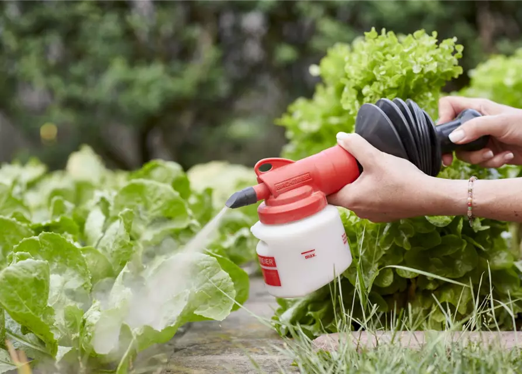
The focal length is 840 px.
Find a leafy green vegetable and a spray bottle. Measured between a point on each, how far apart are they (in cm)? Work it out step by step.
Leafy green vegetable: at (400, 237), depth ≈ 105.4 cm
Spray bottle: at (322, 174), depth ≈ 96.3 cm
Gap in the image plane ≈ 12.9 cm
Depth gap = 105.4 - 96.3 = 9.1 cm
Total distance = sqrt(gap in the image plane^2 + depth gap^2) = sqrt(12.9^2 + 9.1^2) = 15.8 cm
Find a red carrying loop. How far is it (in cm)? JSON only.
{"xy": [272, 162], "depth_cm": 96.9}
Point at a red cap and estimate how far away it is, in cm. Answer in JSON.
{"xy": [301, 184], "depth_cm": 95.5}
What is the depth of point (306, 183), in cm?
95.7
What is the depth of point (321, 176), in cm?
96.2
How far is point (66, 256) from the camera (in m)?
0.991
